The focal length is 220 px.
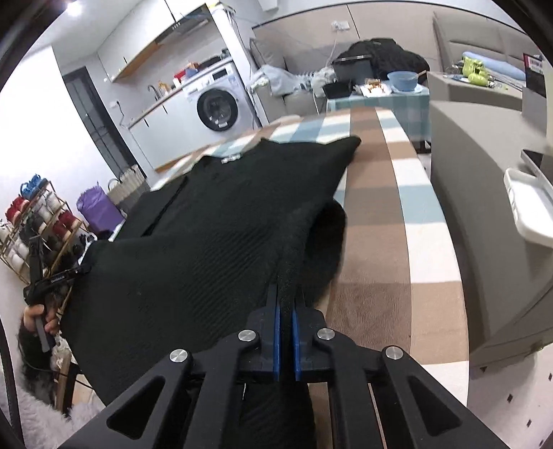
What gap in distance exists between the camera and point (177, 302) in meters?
0.20

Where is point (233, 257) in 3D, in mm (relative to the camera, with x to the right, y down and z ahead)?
(-43, 32, 213)

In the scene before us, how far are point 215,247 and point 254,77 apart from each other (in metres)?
2.00

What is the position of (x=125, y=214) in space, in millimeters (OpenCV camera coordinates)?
(-1368, -110, 1648)

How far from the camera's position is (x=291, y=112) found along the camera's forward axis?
1.75 metres

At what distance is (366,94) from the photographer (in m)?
0.95

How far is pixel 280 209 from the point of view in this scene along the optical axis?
25.9 centimetres

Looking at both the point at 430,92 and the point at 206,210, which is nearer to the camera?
the point at 206,210

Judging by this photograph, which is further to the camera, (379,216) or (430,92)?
(430,92)

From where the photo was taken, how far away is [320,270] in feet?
0.59

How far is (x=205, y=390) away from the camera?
0.05 metres

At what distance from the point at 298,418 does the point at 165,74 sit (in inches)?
147.53

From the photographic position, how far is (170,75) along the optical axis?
2424 millimetres

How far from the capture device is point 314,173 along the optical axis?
28.8 cm

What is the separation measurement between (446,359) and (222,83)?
246.4 centimetres

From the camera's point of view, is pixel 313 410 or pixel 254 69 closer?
pixel 313 410

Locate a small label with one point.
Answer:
(231, 159)

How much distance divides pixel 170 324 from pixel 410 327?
21.7 cm
